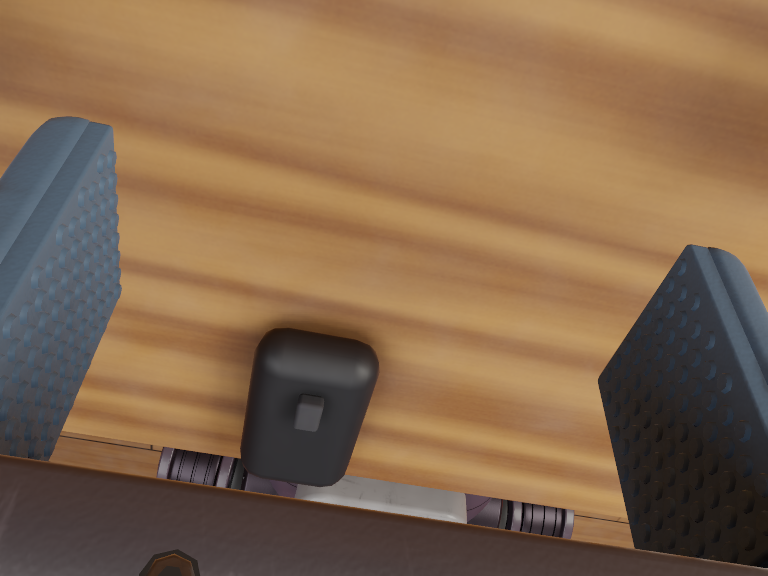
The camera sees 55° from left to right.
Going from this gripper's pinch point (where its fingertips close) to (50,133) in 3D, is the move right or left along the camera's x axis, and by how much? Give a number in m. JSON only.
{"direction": "left", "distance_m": 0.050}

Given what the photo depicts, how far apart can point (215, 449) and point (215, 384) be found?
0.061m

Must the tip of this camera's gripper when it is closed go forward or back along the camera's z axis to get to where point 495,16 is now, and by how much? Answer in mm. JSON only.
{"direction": "forward", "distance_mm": 112}

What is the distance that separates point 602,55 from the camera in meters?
0.251

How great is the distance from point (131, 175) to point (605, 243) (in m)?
0.197

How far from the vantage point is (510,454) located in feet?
1.371

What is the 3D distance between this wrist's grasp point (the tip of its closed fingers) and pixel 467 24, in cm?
14.5

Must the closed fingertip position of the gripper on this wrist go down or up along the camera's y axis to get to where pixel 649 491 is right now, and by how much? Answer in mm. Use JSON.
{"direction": "down", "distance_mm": 37}

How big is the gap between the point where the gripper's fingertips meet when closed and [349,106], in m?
0.152

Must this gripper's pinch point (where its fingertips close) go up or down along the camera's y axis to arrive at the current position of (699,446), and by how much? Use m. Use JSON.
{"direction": "down", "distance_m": 0.027}

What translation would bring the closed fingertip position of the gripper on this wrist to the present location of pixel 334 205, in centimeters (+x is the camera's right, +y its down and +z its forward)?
(-2.1, -3.0, 16.9)

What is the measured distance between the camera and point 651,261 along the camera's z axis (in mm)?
314

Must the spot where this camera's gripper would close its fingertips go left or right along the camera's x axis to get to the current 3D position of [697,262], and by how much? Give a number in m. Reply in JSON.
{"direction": "right", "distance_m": 0.051}

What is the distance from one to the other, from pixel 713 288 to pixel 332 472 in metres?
0.301

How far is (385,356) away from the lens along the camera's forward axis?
0.364 m

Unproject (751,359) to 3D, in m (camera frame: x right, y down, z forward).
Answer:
(0.053, 0.010, 0.106)

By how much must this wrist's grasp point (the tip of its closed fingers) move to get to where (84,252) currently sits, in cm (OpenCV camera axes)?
(-4.6, -0.2, -2.1)

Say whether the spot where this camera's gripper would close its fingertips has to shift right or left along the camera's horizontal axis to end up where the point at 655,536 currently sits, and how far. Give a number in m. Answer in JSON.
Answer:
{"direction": "right", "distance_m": 0.043}

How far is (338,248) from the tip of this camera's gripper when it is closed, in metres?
0.187

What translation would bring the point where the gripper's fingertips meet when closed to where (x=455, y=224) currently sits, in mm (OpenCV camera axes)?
(29, -23, 173)
